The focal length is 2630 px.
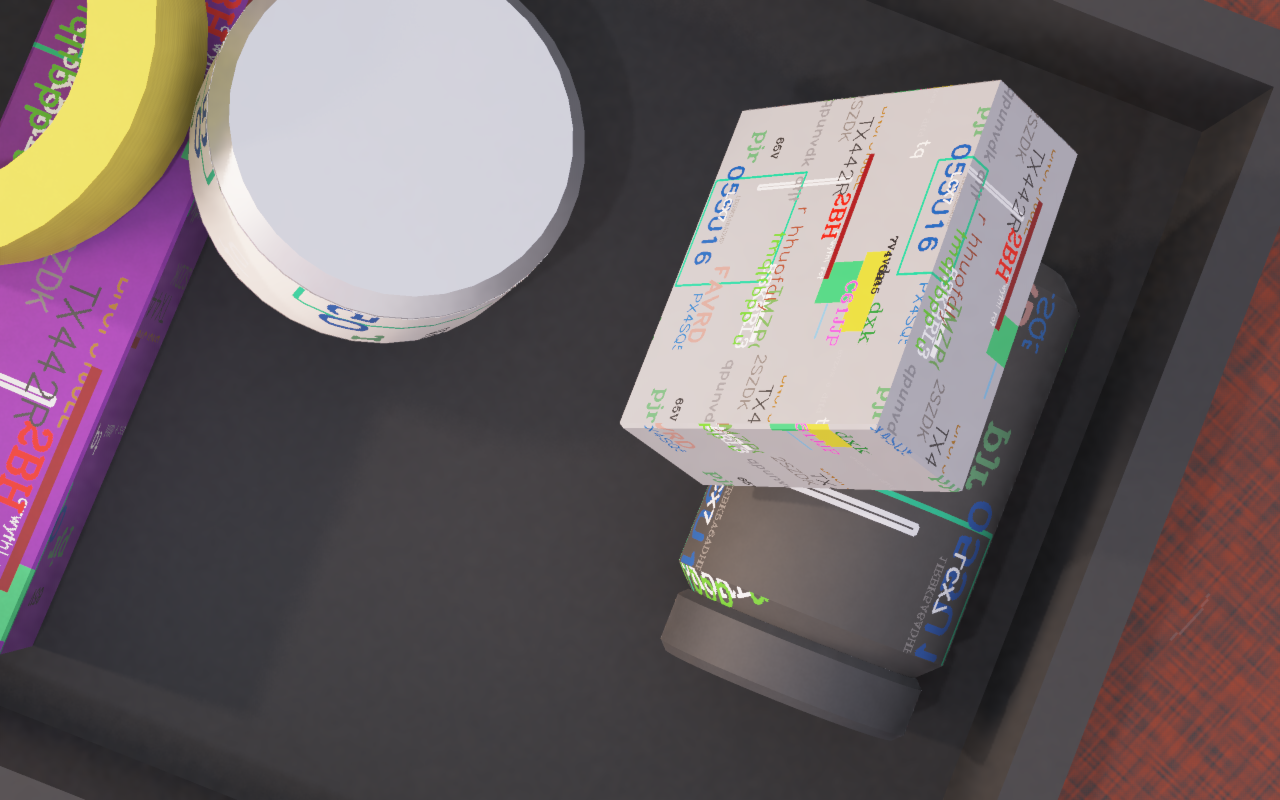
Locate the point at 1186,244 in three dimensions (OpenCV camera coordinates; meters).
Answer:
(0.124, -0.035, 0.599)

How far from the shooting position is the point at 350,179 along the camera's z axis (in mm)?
569

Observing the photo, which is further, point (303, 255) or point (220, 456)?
point (220, 456)

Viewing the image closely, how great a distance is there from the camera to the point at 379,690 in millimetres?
634

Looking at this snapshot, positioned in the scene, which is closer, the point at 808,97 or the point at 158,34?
the point at 158,34

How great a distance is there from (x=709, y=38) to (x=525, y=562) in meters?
0.135

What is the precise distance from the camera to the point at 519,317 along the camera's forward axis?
637mm

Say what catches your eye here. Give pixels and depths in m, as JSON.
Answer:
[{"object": "can", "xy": [385, 159], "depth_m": 0.572}]

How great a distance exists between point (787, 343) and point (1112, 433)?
103 millimetres

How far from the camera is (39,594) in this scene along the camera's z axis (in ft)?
2.024

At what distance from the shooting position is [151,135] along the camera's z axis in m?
0.570

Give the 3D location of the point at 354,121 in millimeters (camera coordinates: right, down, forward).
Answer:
(-62, -61, 571)

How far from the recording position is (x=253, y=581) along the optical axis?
0.635m

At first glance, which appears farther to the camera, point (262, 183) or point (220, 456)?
point (220, 456)

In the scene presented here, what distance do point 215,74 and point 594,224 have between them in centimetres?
11.1

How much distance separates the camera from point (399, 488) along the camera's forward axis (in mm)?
636

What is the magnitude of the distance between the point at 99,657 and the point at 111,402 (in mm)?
68

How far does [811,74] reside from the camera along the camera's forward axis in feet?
2.098
